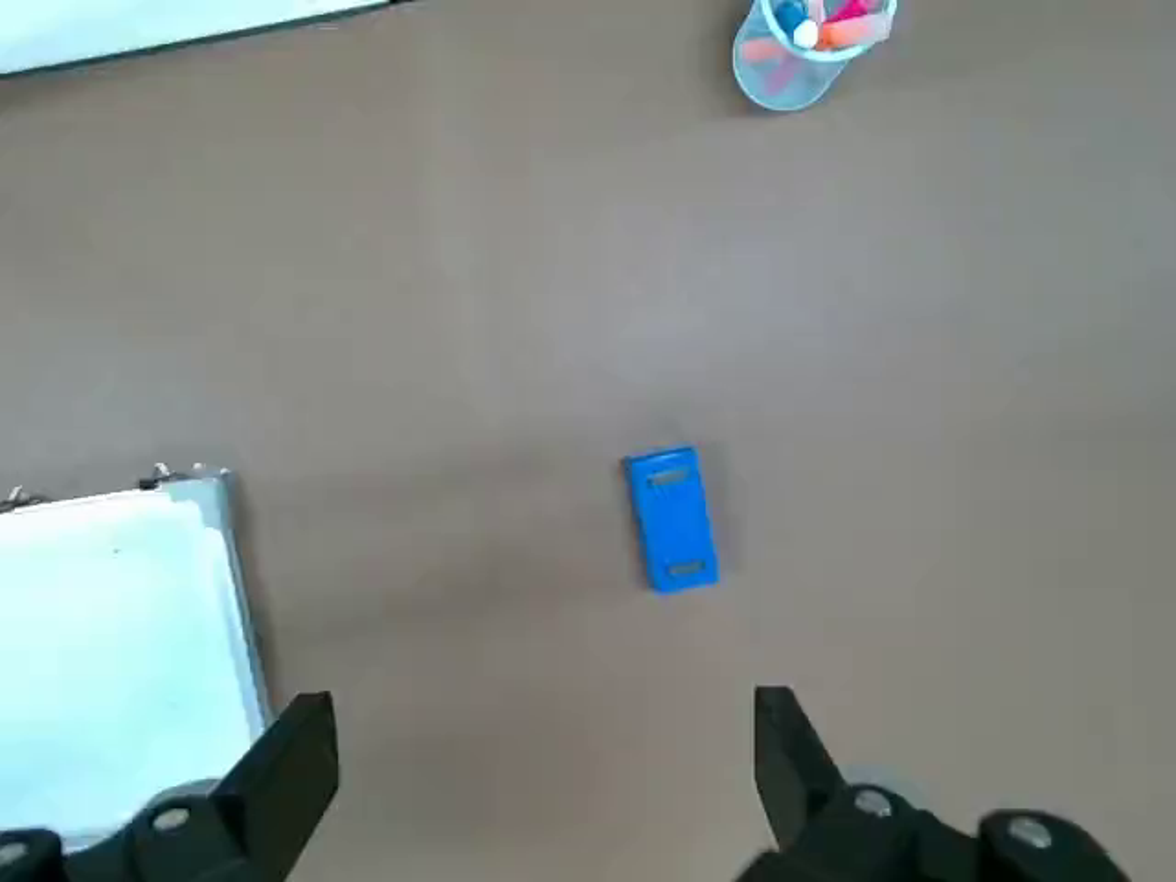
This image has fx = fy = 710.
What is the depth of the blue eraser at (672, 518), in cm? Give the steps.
Real span ≈ 10.6 cm
Endpoints: (659, 453), (686, 586)
Apparent span = √((686 - 659)² + (586 - 453)²) = 136 px
Distance from the camera = focal length · real span / apparent span = 710 · 10.6 / 136 = 55.3 cm
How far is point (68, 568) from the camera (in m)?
0.576
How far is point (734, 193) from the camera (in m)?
0.555
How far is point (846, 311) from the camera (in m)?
0.563
